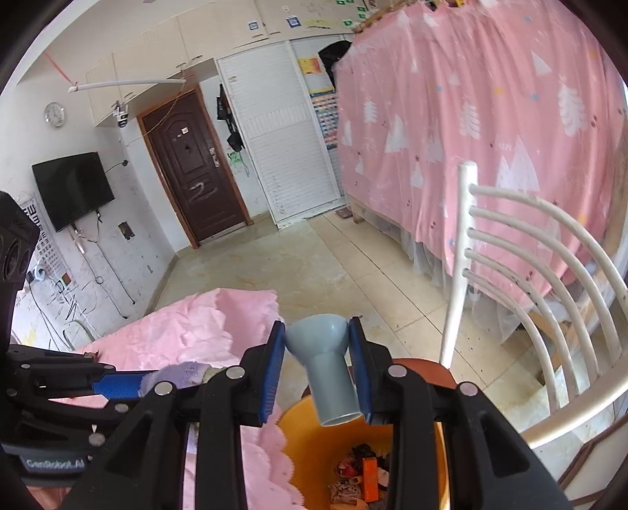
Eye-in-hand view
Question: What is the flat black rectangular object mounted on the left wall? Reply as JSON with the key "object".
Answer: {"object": "television"}

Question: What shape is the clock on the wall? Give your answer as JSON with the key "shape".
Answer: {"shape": "round"}

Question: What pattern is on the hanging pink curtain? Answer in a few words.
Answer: White trees

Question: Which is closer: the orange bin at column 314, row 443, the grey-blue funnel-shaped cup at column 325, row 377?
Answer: The grey-blue funnel-shaped cup.

